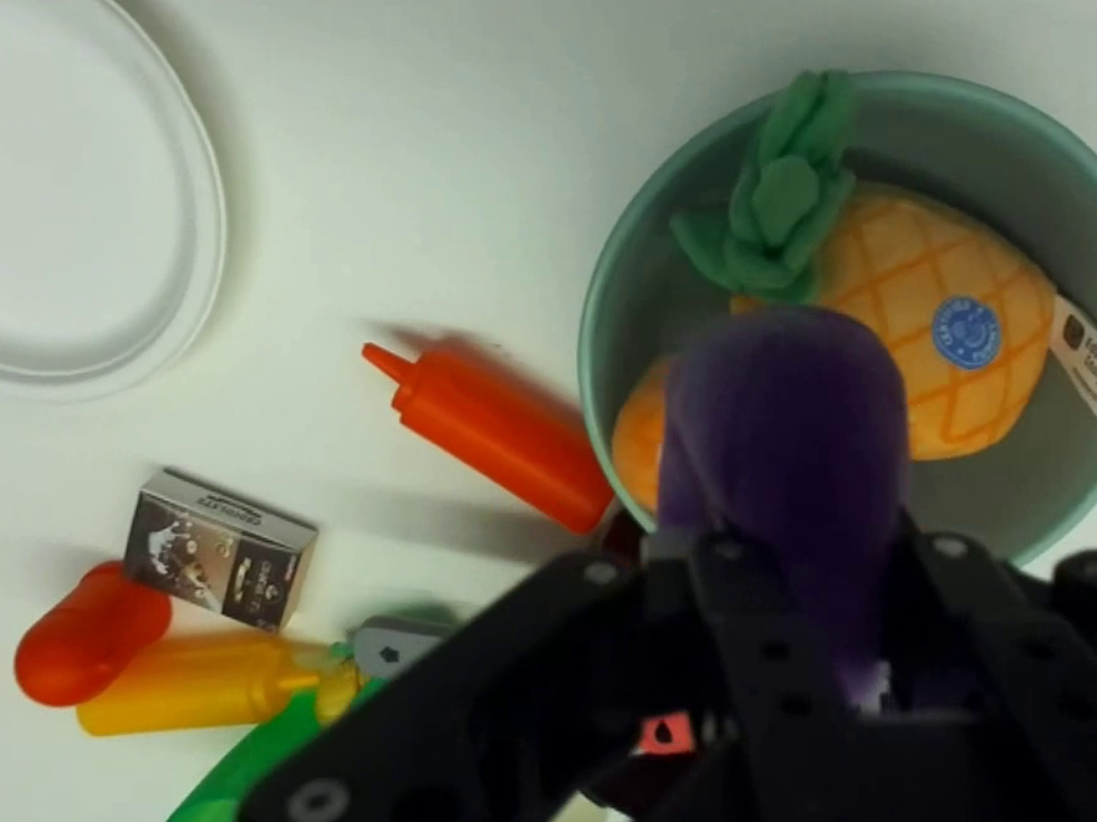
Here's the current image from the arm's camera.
Estimate the actual length of the small carton at pixel (217, 552).
=> about 7.8 cm
How far away from the viewer does the red bottle at pixel (504, 438) sit?
=> about 35.3 cm
Check whether the small carton at pixel (217, 552) measures more than 3 cm from side to side.
=> yes
How far back from the lens is the small carton at pixel (217, 552)?
=> about 39.7 cm
